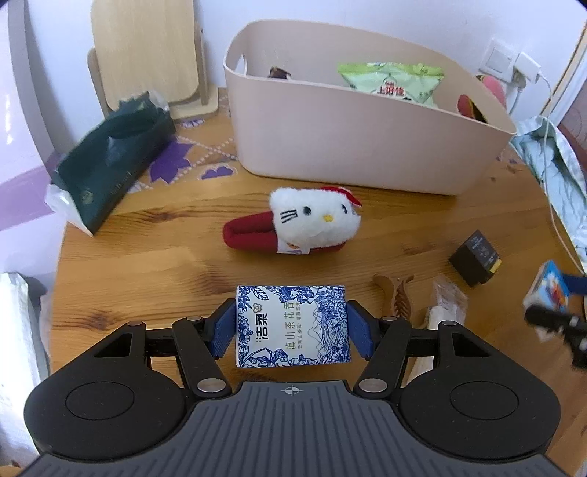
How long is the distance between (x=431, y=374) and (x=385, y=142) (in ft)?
0.639

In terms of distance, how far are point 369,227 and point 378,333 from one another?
0.550ft

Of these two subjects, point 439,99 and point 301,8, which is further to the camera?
point 439,99

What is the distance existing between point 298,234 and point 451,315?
0.147 meters

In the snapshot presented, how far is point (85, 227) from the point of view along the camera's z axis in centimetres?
20.6

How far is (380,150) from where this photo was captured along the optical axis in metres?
0.220

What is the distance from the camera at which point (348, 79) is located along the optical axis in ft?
0.886

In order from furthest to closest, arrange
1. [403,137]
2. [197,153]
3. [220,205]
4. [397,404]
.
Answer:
[197,153] → [220,205] → [403,137] → [397,404]

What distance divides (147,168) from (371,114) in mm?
239

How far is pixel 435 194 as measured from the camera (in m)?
0.293

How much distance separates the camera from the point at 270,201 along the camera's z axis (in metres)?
0.221

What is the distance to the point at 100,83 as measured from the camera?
0.807ft

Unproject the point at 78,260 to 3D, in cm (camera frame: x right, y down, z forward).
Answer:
(-21.1, 2.0, 20.9)

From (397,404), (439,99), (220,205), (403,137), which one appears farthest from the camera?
(439,99)

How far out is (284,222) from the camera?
0.208 meters

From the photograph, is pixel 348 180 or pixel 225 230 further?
pixel 348 180

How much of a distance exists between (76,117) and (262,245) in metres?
0.401

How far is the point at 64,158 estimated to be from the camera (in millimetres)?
171

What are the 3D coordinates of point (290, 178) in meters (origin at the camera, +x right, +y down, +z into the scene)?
(-0.003, -0.061, 0.265)

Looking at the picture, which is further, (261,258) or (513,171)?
(513,171)

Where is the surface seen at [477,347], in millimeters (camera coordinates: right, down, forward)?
(60, 35, 71)

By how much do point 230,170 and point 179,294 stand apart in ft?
0.458

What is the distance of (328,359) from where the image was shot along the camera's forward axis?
0.424 feet
